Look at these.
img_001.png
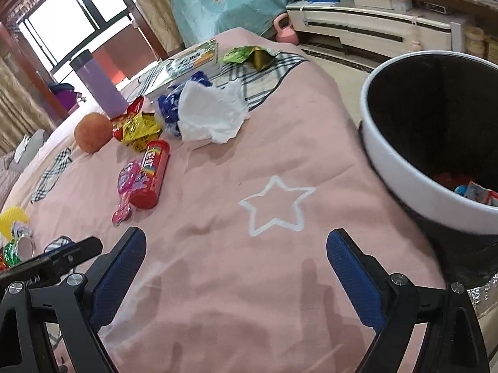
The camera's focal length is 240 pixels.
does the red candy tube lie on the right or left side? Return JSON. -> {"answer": "left"}
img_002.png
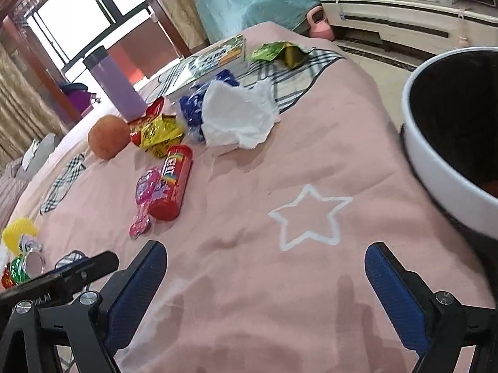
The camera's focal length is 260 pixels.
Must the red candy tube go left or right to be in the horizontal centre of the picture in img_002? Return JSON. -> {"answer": "right"}
